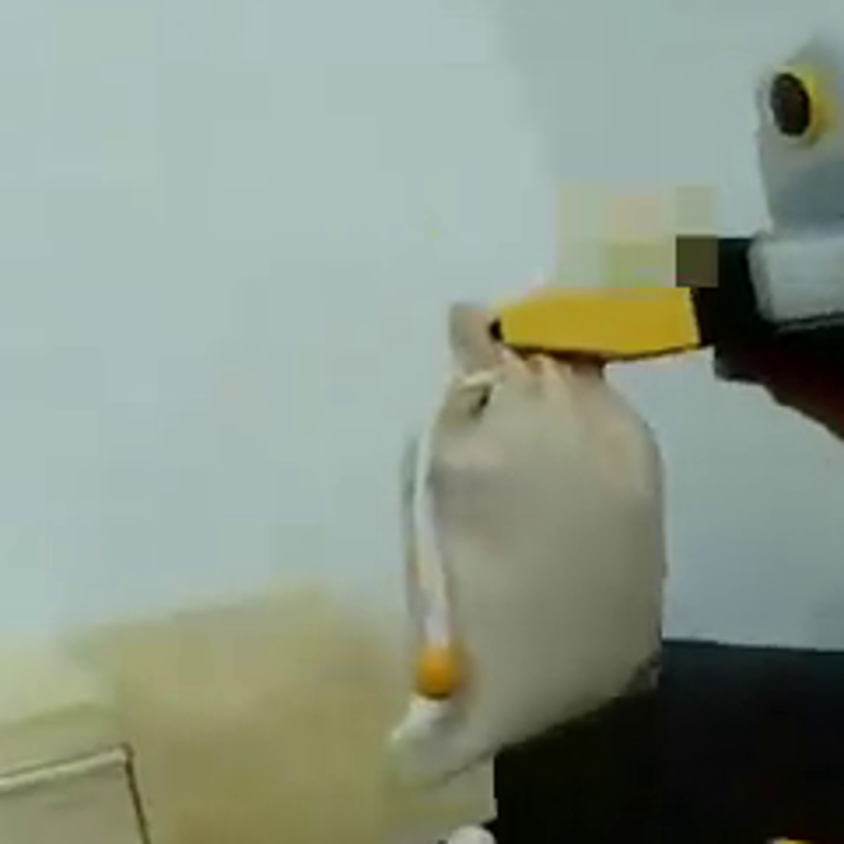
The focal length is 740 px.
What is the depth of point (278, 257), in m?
0.610
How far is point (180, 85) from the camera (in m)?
0.567
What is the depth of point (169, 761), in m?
0.334
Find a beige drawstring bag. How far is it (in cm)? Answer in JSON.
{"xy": [530, 481], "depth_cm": 16.3}
